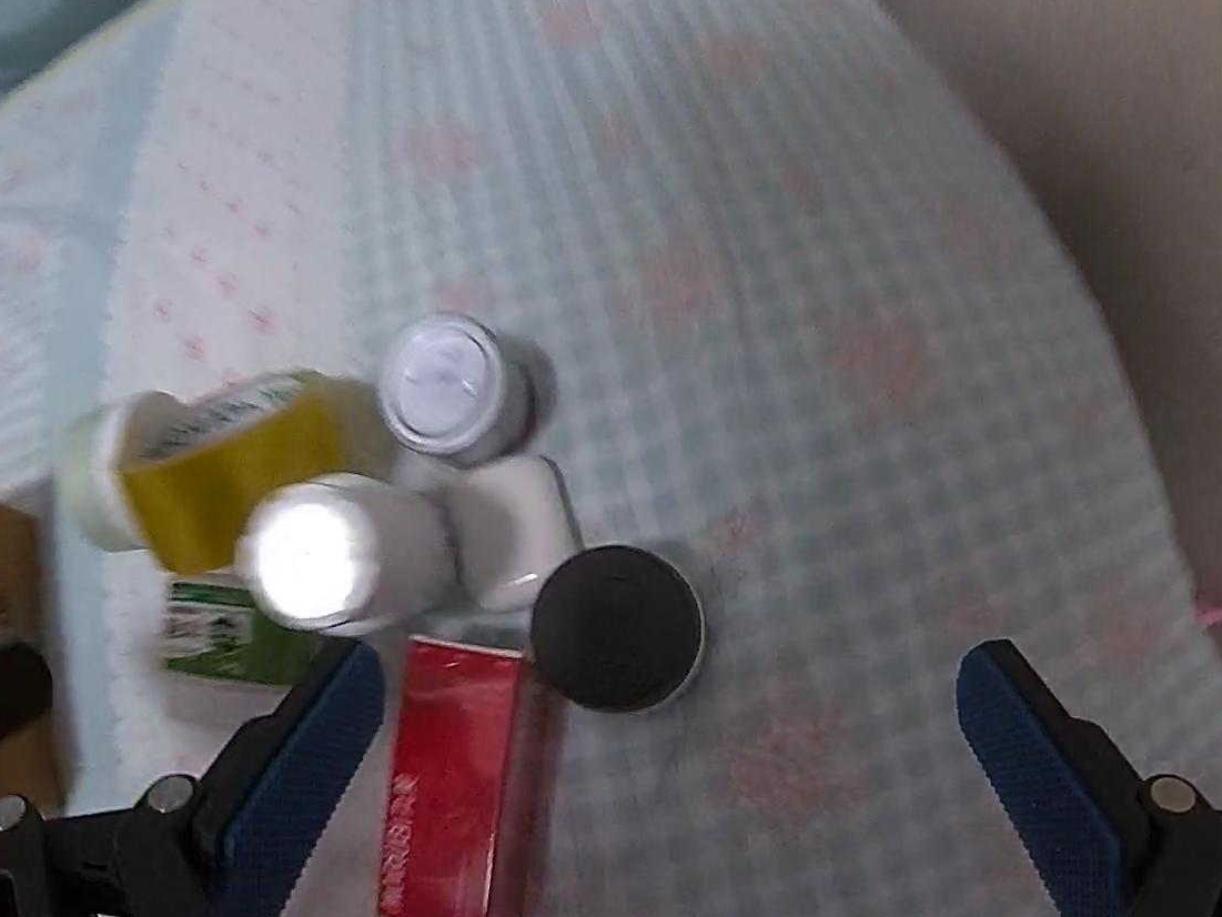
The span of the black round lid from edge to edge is 54 mm.
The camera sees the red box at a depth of 184 mm.
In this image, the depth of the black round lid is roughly 210 mm.
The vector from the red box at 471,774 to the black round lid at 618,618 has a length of 68 mm.
